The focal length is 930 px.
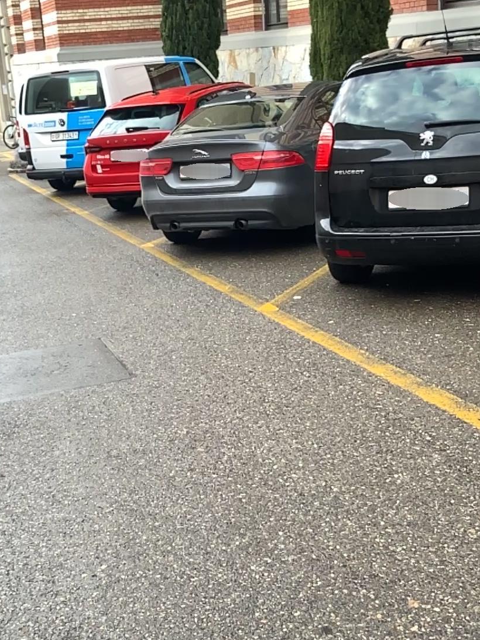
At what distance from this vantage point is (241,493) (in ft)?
11.9

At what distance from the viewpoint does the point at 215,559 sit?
3.13 metres

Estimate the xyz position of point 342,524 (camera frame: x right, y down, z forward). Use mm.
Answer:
(366, 727, 3296)

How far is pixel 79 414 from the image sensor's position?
4.65 meters

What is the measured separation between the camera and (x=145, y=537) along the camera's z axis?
333 centimetres

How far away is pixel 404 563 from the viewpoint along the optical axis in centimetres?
300

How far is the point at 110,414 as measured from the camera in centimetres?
461

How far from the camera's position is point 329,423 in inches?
166

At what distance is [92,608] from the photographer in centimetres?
289

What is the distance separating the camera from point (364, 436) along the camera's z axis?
4043 millimetres
